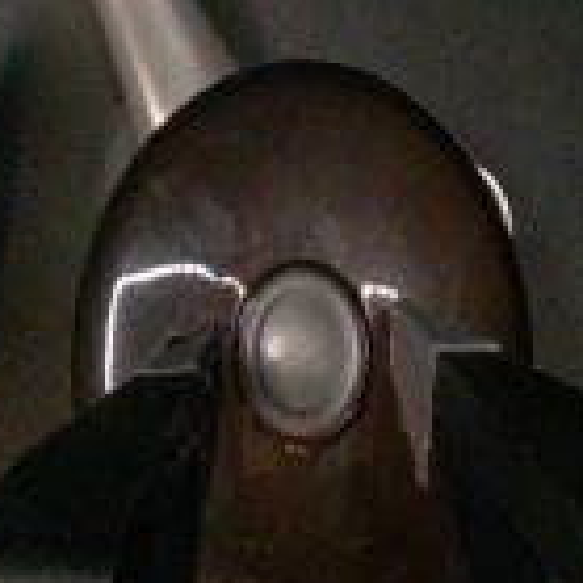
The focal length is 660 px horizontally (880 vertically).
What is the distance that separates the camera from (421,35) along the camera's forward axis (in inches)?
8.85

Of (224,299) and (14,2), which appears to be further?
(14,2)

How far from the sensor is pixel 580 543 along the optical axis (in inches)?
2.89

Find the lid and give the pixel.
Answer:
[308,358]

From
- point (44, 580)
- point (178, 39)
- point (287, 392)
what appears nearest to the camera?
point (44, 580)

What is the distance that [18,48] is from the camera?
9.07 inches

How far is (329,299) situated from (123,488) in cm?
5.3

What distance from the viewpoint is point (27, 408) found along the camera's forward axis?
0.221 metres

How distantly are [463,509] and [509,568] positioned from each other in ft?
0.034

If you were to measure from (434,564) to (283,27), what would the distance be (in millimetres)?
146

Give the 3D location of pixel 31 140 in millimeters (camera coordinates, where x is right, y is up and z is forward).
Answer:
(-92, 40, 228)

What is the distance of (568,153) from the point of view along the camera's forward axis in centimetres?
22.0

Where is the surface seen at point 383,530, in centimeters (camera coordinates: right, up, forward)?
(1.9, -3.7, 13.6)

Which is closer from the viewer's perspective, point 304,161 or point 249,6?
point 304,161

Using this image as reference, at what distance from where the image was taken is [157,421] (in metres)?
0.099

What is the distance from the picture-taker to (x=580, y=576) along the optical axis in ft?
0.243

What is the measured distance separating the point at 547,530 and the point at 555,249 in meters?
0.151

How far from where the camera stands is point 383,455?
0.135 metres
